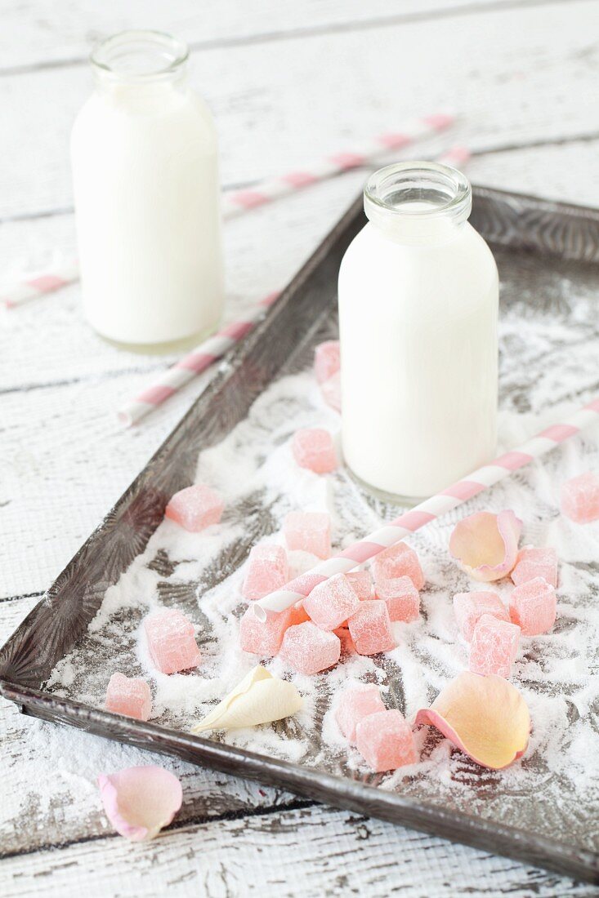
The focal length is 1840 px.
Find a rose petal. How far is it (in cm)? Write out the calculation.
Pixel: (481, 718)
Endpoints: (438, 695), (527, 743)
Size in the image = sqrt((527 - 438)^2 + (743 - 695)^2) = 101 px
Physical size ≈ 3.0 cm
Depth = focal length * physical size / size in the image = 1840 * 3.0 / 101 = 54.7 cm
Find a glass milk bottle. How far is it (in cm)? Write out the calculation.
Pixel: (417, 334)
Endpoints: (417, 495), (420, 162)
Size in the image = sqrt((420 - 417)^2 + (495 - 162)^2) = 333 px
Physical size ≈ 11.0 cm
Depth = focal length * physical size / size in the image = 1840 * 11.0 / 333 = 60.8 cm
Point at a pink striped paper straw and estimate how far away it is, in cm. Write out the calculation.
Pixel: (216, 346)
Endpoints: (122, 421), (465, 149)
Size in the image = sqrt((465 - 122)^2 + (421 - 149)^2) = 438 px
Physical size ≈ 16.6 cm
Depth = focal length * physical size / size in the image = 1840 * 16.6 / 438 = 69.7 cm
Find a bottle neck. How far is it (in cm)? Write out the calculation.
Pixel: (418, 202)
Endpoints: (364, 199), (471, 206)
Size in the image = sqrt((471 - 364)^2 + (206 - 199)^2) = 107 px
Physical size ≈ 3.5 cm
Depth = focal length * physical size / size in the image = 1840 * 3.5 / 107 = 60.2 cm
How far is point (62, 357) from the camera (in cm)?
71.9
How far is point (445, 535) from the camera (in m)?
0.624
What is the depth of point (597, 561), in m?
0.608
